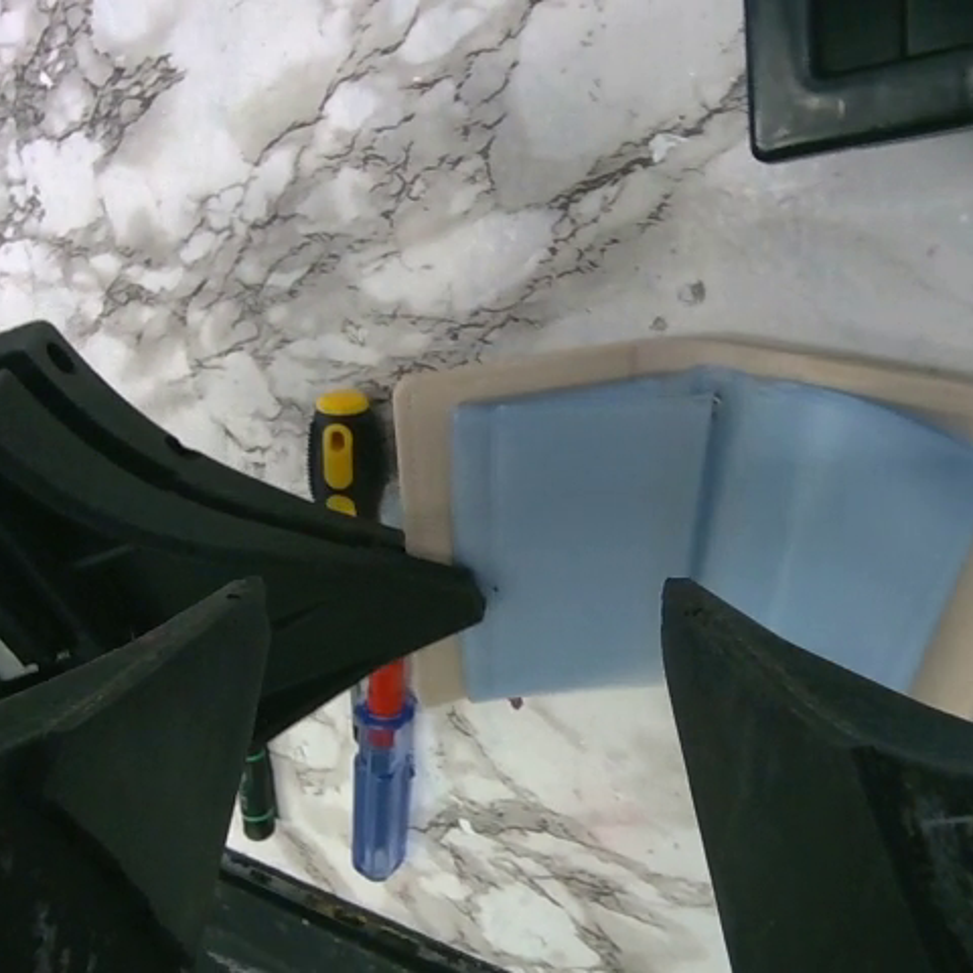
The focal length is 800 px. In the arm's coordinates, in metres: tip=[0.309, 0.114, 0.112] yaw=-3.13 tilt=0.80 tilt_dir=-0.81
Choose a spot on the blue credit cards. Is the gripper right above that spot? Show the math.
Blue credit cards: at (588, 536)
Where the gripper would land: (605, 510)
Error right in the image ≈ -0.004 m
Error up in the image ≈ -0.008 m
Image right, in the arm's axes = (cos(yaw), sin(yaw)) = (cos(-3.13), sin(-3.13)) = (-1.000, -0.012)
Image up, in the arm's axes = (-sin(yaw), cos(yaw)) = (0.012, -1.000)
Move = error right × image right + error up × image up = -0.004 × (-1.000, -0.012) + (-0.008) × (0.012, -1.000) = (0.004, 0.008) m
New position = tip + move = (0.309, 0.114) + (0.004, 0.008) = (0.313, 0.122) m
Distance to move = √(0.004² + 0.008²) = 0.009 m
Lined up (within 0.02 m)? 0.009 < 0.02, so yes
